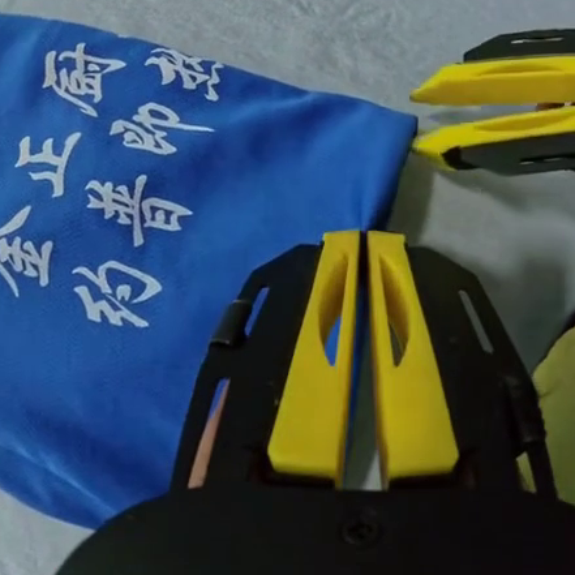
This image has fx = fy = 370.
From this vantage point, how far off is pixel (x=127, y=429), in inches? 7.5 inches
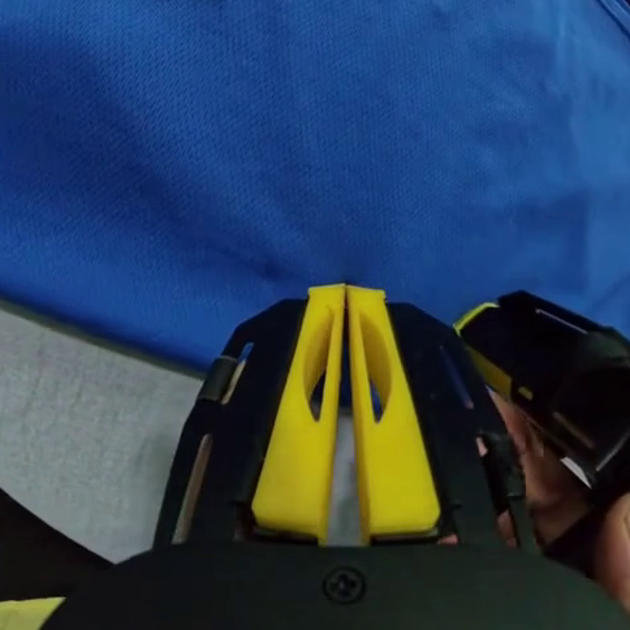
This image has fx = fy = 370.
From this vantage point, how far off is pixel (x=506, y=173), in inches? 7.1 inches
